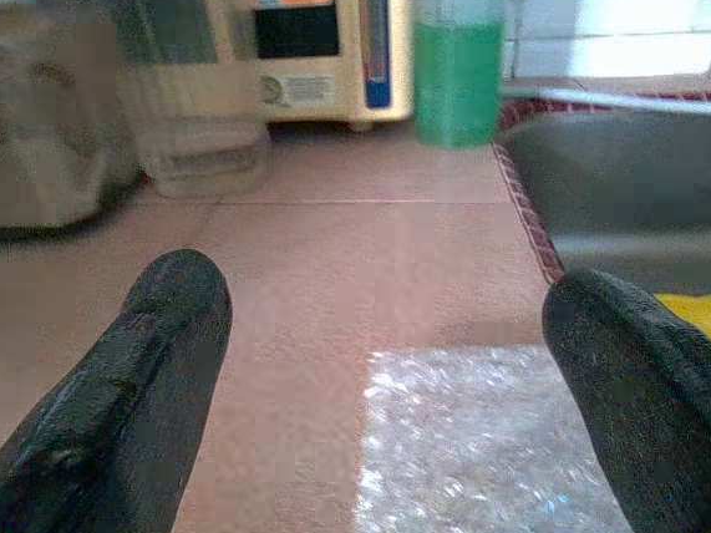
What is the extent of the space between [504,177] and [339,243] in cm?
12.5

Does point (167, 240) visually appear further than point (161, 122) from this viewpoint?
No

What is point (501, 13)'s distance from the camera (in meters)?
0.317

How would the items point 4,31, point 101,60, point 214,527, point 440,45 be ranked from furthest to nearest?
point 440,45, point 101,60, point 4,31, point 214,527

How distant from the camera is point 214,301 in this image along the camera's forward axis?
0.092 metres

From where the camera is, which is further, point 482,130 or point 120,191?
point 482,130

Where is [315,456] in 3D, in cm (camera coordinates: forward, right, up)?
(16.3, -1.3, -6.2)

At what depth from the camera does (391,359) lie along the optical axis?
0.571ft

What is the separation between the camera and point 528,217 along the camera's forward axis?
276 millimetres

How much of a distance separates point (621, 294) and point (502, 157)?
0.908 feet

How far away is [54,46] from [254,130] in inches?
4.98

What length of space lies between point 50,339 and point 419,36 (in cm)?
27.8

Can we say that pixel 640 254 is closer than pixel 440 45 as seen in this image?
No

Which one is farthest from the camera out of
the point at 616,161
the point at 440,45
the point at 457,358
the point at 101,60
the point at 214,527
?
the point at 616,161

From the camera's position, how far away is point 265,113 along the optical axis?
362 millimetres

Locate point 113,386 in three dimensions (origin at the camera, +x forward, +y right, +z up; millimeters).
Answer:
(62, -30, -15)

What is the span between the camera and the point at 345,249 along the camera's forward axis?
0.261 metres

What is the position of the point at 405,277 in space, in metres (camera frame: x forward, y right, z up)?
(0.239, 0.024, -0.005)

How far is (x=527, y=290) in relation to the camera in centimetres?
22.6

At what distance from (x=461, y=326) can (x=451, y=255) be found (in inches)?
2.08

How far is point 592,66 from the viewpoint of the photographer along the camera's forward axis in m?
0.493

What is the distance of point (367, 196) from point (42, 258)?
0.613 feet

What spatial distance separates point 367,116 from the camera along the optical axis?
357mm
